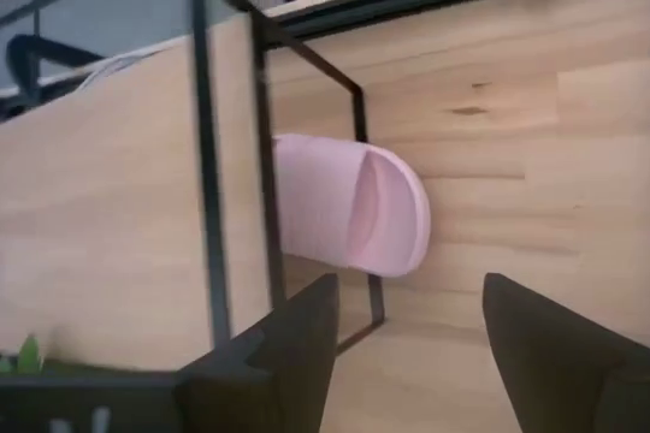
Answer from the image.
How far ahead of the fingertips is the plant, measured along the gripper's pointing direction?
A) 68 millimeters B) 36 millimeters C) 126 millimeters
C
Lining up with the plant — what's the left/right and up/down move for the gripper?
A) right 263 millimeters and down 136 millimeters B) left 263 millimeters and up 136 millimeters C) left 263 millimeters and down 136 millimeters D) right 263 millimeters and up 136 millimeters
C
